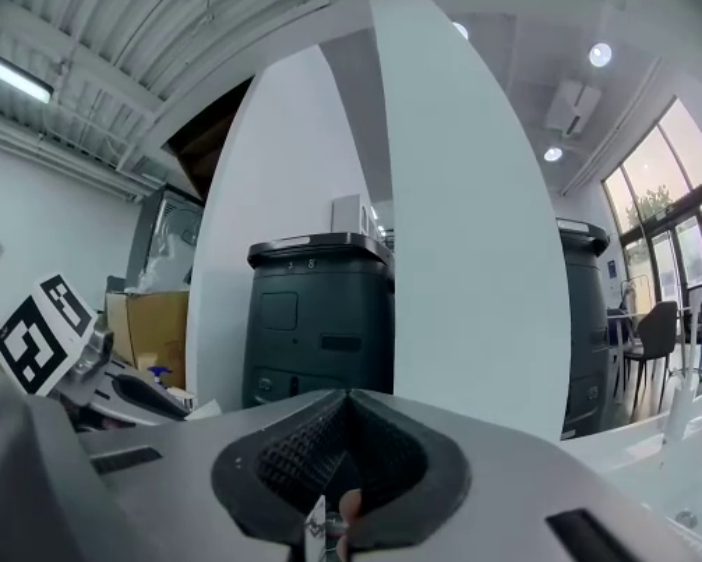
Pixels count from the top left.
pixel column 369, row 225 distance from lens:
220.5 centimeters
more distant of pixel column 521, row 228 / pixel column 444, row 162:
pixel column 444, row 162
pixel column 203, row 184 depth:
204.0 centimeters
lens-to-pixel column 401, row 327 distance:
24.0 centimeters
